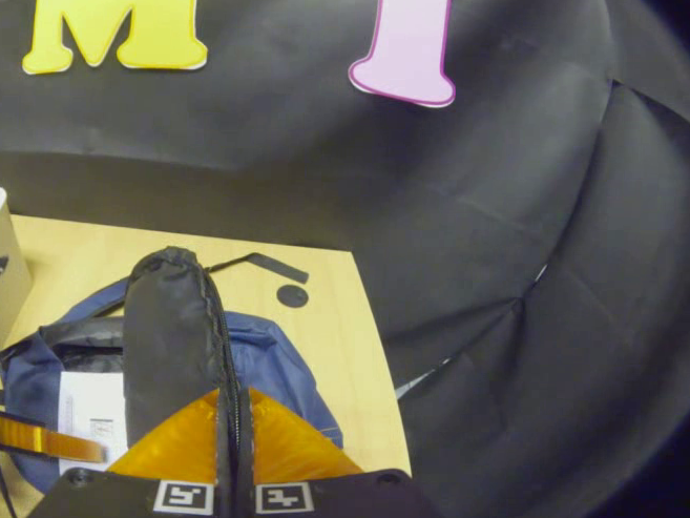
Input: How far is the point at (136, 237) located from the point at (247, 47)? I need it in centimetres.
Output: 46.2
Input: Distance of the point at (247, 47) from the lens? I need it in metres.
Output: 0.418
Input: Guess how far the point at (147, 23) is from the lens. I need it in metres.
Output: 0.353
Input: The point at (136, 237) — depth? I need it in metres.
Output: 0.596
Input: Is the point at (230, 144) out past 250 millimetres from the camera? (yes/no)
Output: yes
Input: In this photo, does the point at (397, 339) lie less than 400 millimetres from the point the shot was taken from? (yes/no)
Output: no
